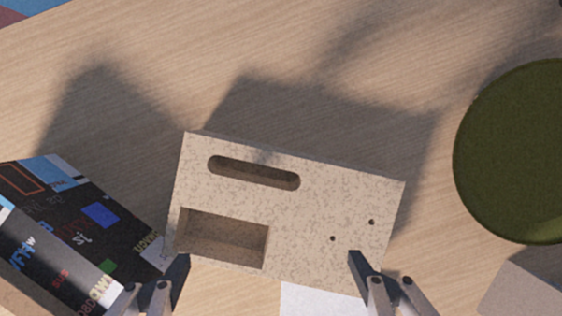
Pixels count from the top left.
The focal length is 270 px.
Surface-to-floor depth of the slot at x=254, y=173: 2.8 cm
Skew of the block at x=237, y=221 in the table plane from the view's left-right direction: 13 degrees
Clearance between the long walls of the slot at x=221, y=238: 3.3 cm
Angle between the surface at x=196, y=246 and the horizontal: 90 degrees
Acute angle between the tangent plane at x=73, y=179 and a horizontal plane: 90 degrees
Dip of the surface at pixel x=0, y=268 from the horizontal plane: 80 degrees
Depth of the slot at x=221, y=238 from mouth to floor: 2.6 cm
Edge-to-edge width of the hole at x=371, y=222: 0.5 cm
